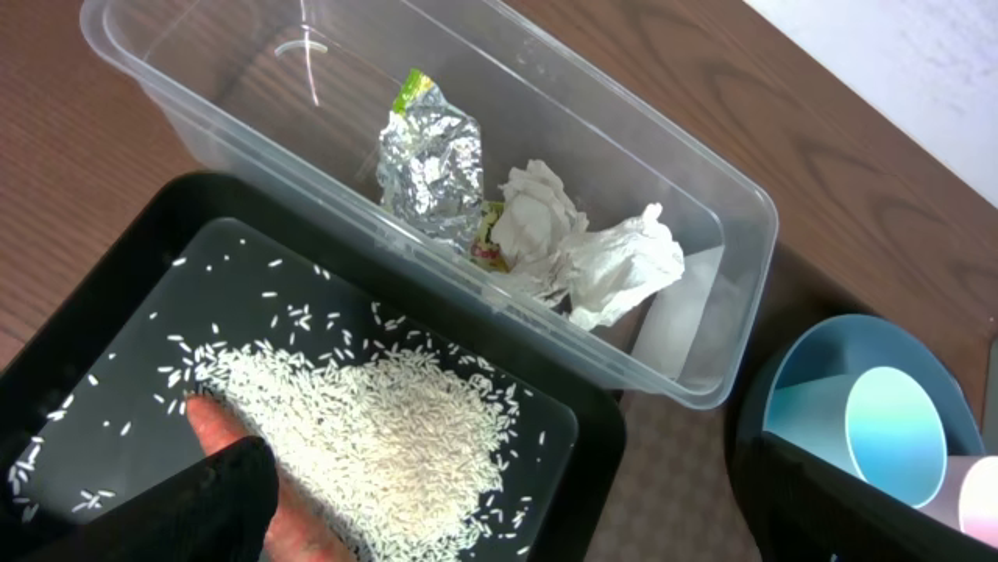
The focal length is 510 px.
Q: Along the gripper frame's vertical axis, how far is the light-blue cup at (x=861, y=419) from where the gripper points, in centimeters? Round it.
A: It's 14cm down.
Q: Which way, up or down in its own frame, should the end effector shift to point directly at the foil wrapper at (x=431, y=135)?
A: It's up in the gripper's frame.
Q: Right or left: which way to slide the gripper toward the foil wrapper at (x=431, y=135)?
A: Going by the photo, left.
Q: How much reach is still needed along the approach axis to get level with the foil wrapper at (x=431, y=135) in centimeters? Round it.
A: Looks like 22cm.
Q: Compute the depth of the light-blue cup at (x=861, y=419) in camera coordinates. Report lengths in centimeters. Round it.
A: It's about 31cm away.
